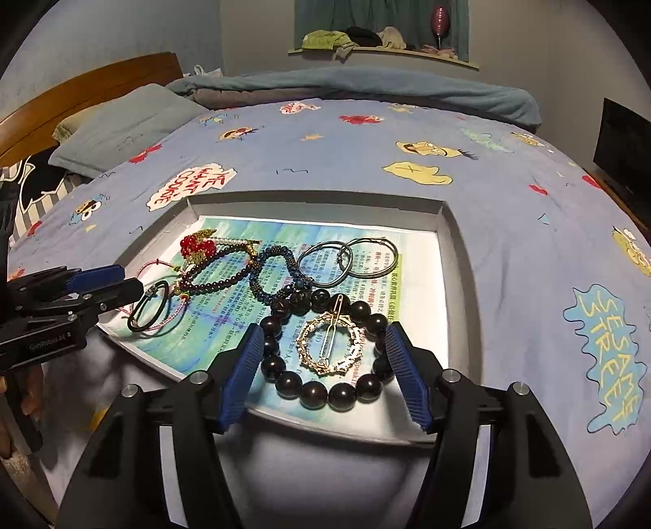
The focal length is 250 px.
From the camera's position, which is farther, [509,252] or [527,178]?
[527,178]

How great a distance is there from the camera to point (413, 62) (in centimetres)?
142.2

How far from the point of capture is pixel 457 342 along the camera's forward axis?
12.7 centimetres

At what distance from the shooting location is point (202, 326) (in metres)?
0.17

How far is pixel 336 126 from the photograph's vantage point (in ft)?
1.79

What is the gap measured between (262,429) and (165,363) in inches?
3.39

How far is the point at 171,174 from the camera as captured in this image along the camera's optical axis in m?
0.42

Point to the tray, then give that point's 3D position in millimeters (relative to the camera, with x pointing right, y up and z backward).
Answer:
(452, 244), at (100, 17, -173)

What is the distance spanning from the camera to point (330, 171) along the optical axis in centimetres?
33.7

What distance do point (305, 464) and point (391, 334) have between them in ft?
0.26

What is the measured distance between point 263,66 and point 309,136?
78.09 inches

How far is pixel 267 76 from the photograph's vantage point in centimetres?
89.0

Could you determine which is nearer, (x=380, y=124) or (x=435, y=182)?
(x=435, y=182)

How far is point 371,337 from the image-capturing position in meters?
0.15

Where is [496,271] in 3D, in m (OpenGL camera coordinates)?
(0.148, -0.004, -0.176)

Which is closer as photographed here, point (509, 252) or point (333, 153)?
point (509, 252)

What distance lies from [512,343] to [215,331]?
20.9 cm

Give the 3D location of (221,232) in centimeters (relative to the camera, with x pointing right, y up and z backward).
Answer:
(-11.0, 3.8, -25.6)

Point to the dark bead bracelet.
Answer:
(326,393)
